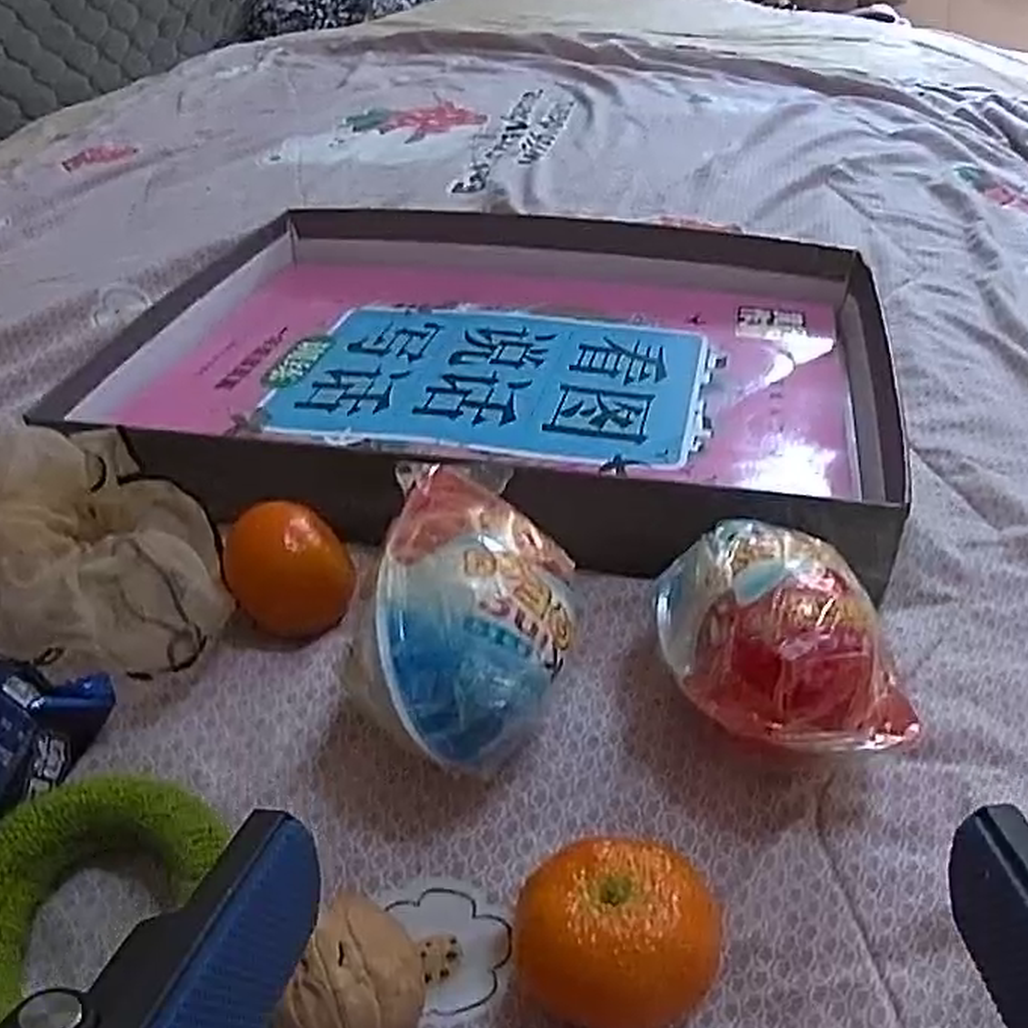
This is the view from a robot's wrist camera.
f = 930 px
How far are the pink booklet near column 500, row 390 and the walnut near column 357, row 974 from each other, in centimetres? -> approximately 24.5cm
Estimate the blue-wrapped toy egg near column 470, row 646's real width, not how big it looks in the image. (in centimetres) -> approximately 4.4cm
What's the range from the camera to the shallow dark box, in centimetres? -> approximately 25.9cm
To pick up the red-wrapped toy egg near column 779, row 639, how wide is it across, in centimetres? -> approximately 4.7cm
